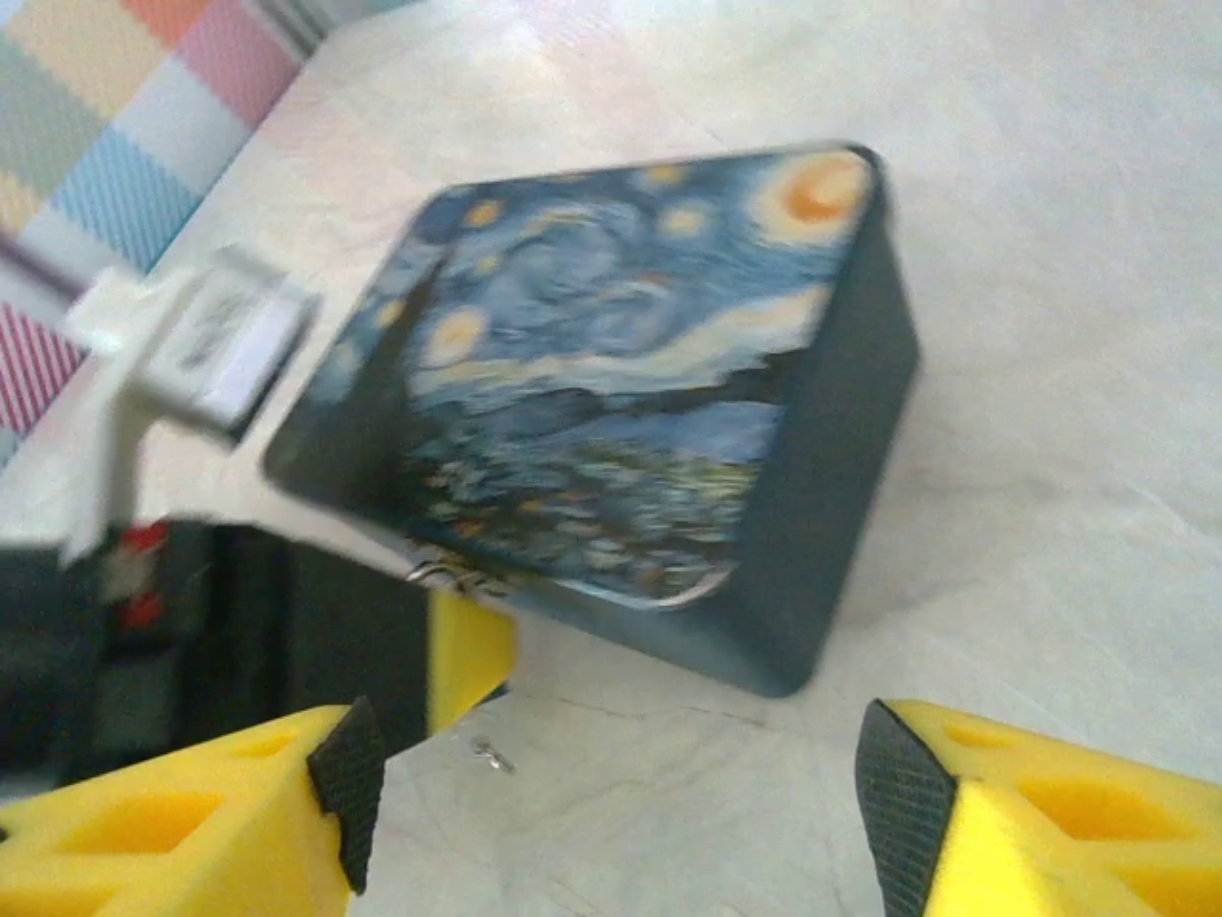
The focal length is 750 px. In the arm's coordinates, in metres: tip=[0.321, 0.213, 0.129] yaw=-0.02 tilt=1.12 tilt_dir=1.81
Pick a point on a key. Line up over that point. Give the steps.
Key: at (495, 757)
Where the gripper would land: (845, 852)
Gap right in the image ≈ -0.106 m
Gap up in the image ≈ 0.033 m
Image right, in the arm's axes = (cos(yaw), sin(yaw)) = (cos(-0.02), sin(-0.02)) = (1.000, -0.020)
Image up, in the arm's axes = (-sin(yaw), cos(yaw)) = (0.020, 1.000)
Move = gap right * image right + gap up * image up = -0.106 * (1.000, -0.020) + 0.033 * (0.020, 1.000) = (-0.105, 0.035) m
New position = tip + move = (0.321, 0.213) + (-0.105, 0.035) = (0.216, 0.248) m
Length of the move = sqrt((-0.105)^2 + 0.035^2) = 0.111 m
Already lined up (within 0.02 m)? 0.111 >= 0.02, so no
